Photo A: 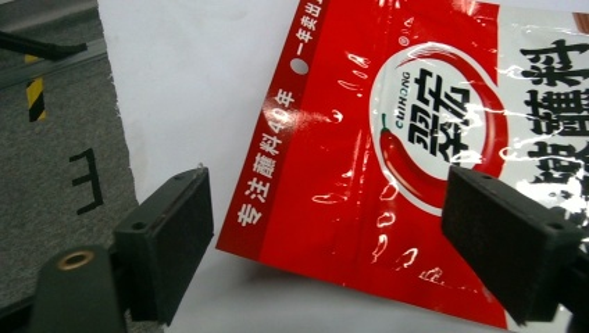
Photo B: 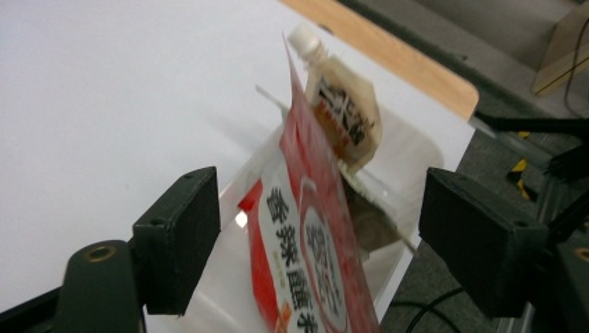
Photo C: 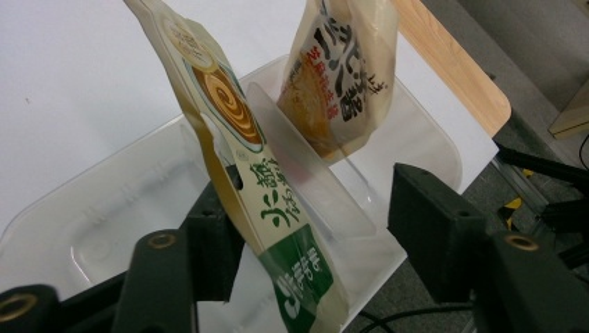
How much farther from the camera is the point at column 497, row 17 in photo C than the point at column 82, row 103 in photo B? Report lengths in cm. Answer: 101.8 cm.
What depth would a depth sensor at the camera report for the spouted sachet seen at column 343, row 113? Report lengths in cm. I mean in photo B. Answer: About 24.0 cm.
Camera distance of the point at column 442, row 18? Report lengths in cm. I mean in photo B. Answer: About 140.9 cm.
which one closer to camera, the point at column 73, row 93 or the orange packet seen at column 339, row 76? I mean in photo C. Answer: The orange packet seen at column 339, row 76.
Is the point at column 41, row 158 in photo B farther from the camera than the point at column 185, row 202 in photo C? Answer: Yep.
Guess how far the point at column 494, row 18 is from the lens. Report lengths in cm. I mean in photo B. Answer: About 146.9 cm.
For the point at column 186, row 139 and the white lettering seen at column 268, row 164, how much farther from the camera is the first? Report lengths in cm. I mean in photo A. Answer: About 3.6 cm.
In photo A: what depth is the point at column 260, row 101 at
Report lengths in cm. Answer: About 15.8 cm.
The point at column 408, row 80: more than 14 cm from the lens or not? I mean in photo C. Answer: Yep.
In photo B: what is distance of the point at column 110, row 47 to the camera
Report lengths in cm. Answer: About 36.6 cm.
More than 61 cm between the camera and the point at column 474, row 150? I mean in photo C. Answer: Nope.
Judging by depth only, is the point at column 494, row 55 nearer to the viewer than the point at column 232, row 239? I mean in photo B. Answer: Nope.
